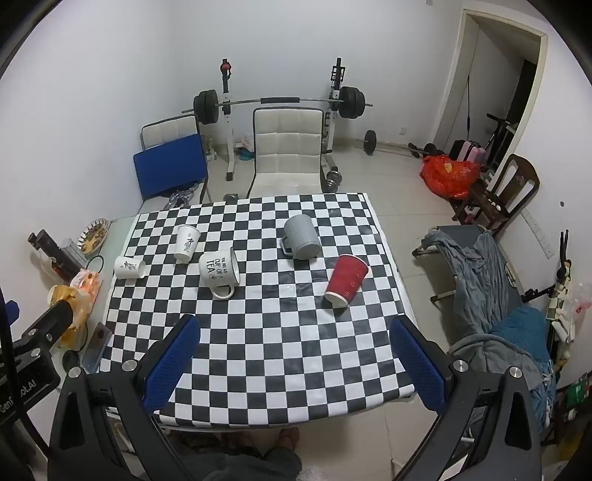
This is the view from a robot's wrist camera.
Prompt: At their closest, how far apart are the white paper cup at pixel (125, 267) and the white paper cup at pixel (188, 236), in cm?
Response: 11.0 centimetres

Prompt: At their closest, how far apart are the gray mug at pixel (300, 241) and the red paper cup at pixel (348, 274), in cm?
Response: 5.8 centimetres

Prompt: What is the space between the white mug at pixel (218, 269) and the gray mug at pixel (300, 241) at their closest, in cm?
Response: 13.5 centimetres

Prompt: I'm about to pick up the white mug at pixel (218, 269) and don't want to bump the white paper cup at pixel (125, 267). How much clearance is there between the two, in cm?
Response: 21.6 centimetres

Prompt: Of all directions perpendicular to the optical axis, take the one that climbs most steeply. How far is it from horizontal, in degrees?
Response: 38°

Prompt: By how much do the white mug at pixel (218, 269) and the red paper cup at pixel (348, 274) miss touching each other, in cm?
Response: 20.6 centimetres

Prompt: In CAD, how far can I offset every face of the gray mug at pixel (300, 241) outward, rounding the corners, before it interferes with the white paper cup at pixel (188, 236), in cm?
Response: 24.1 centimetres

